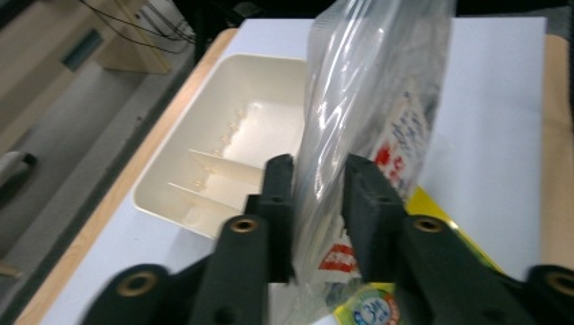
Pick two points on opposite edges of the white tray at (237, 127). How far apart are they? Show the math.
Actual size ≈ 24.8 cm
Opposite edges: (176, 223), (290, 60)
Apparent size = sqrt((290 - 176)^2 + (223 - 60)^2) = 199 px
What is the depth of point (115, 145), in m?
1.447
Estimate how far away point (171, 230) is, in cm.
38.2
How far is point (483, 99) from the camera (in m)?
0.365
